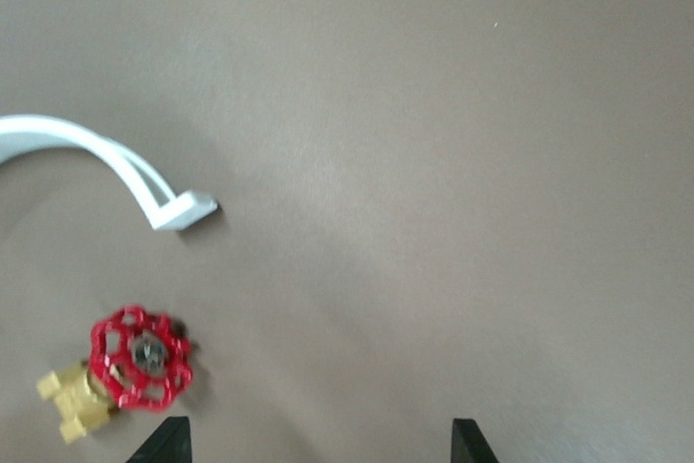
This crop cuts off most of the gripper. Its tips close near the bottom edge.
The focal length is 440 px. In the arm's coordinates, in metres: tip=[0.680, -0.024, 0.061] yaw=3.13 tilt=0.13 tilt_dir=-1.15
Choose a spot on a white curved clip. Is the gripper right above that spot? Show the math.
White curved clip: pixel (8, 137)
Where the gripper would land: (336, 399)
Error right in the image ≈ -0.164 m
Error up in the image ≈ 0.137 m
Image right, in the arm's axes = (cos(yaw), sin(yaw)) = (cos(3.13), sin(3.13)) = (-1.000, 0.012)
Image up, in the arm's axes = (-sin(yaw), cos(yaw)) = (-0.012, -1.000)
Move = error right × image right + error up × image up = -0.164 × (-1.000, 0.012) + 0.137 × (-0.012, -1.000) = (0.162, -0.139) m
Target = tip + move = (0.680, -0.024) + (0.162, -0.139) = (0.842, -0.163) m
Length of the move = √(0.162² + (-0.139)²) = 0.213 m
Lined up (within 0.02 m)? 0.213 ≥ 0.02, so no
